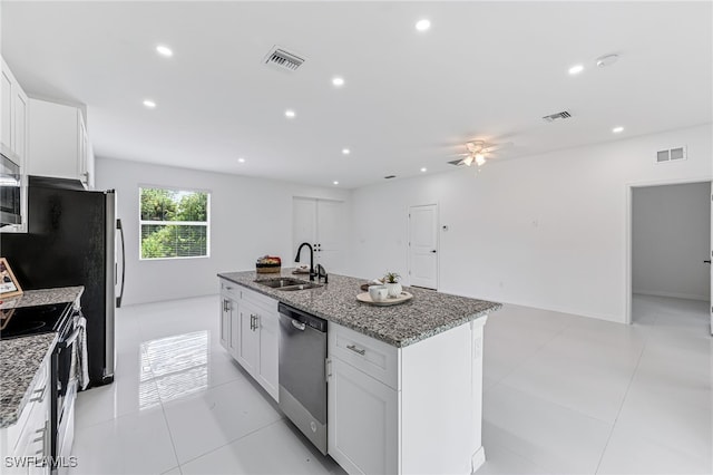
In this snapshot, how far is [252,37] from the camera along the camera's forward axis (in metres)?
2.06

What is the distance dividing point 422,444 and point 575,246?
4.66 metres

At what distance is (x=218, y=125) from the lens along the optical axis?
144 inches

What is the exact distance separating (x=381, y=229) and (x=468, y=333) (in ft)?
20.9

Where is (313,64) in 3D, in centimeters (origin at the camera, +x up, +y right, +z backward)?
(138, -34, -238)

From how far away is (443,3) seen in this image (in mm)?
1771

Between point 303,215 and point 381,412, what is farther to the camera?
point 303,215

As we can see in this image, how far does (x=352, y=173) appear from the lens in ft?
21.8

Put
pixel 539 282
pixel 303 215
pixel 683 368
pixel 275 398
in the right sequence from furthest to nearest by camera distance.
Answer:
pixel 303 215, pixel 539 282, pixel 683 368, pixel 275 398

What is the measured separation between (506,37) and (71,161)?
11.8 feet

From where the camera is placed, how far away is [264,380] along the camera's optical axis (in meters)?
2.31

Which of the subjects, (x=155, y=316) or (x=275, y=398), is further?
(x=155, y=316)

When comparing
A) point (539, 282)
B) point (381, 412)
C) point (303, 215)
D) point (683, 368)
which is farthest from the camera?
point (303, 215)

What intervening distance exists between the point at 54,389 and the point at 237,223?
5.66 meters

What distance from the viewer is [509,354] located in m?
3.20

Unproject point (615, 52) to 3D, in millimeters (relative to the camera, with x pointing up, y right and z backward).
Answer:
(1376, 1933, -2223)

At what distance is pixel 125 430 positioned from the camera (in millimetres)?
1995

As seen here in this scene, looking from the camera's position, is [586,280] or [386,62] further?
[586,280]

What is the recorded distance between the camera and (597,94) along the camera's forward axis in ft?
9.43

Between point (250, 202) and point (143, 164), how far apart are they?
2086mm

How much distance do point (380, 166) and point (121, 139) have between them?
13.8ft

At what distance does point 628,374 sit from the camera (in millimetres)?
2732

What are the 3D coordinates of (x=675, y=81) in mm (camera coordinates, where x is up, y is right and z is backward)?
(1388, 2850, -2660)
